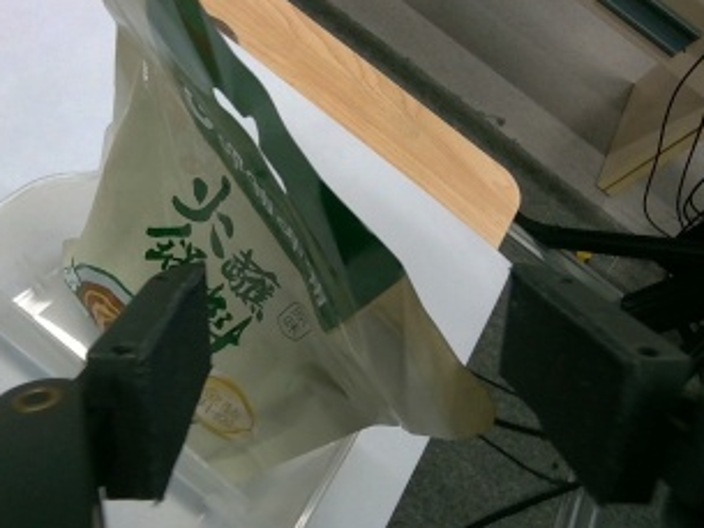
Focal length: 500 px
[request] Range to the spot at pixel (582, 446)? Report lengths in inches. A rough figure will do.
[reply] 3
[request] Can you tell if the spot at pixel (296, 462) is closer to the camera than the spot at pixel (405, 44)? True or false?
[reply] True
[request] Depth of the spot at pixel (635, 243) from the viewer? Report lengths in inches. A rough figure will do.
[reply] 43
